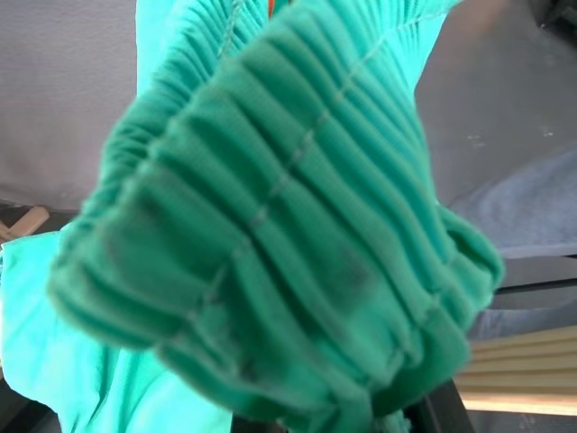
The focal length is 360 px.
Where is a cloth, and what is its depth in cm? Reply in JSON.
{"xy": [263, 241], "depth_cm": 6.0}
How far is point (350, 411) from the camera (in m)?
0.061
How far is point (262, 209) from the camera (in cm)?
6.1
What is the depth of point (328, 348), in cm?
6.0
